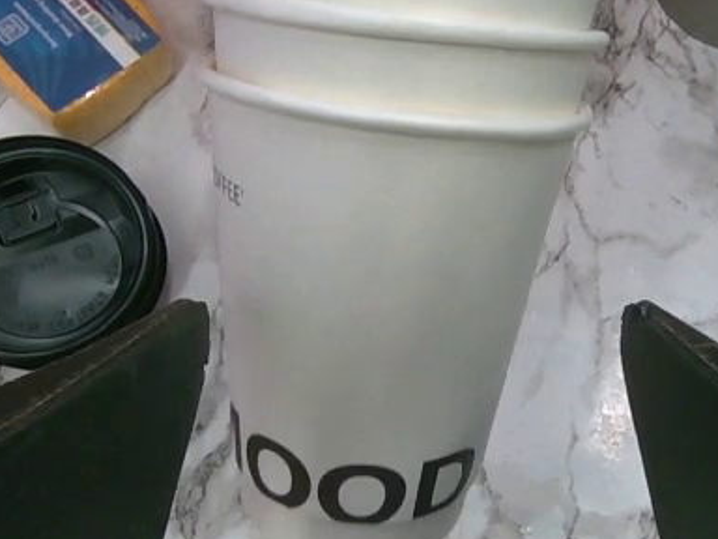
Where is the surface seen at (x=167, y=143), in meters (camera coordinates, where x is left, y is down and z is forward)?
(0.095, -0.063, 0.376)

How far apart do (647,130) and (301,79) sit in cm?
30.2

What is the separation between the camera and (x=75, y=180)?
13.00 inches

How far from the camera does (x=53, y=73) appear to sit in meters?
0.35

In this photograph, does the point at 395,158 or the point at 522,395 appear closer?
the point at 395,158

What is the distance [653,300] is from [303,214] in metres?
0.26

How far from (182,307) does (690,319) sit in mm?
284

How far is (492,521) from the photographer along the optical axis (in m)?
0.32

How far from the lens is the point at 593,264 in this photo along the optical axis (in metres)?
0.36

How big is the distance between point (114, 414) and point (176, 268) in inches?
9.76

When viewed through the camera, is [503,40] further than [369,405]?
No

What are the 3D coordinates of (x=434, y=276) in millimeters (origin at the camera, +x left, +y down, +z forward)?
(-16, 1, 149)

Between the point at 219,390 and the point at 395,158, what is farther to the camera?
the point at 219,390

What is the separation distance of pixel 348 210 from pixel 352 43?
0.102 ft

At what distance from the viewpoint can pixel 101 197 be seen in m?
0.33

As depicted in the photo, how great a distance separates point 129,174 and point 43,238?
0.207 feet

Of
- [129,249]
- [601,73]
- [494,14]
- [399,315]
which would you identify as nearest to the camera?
[494,14]

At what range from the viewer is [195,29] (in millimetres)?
396

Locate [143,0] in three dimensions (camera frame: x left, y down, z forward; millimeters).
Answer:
(115, -144, 400)

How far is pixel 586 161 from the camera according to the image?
37.5 cm

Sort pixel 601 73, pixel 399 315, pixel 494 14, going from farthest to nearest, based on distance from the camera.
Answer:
1. pixel 601 73
2. pixel 399 315
3. pixel 494 14

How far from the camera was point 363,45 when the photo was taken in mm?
128

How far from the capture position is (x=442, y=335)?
158mm
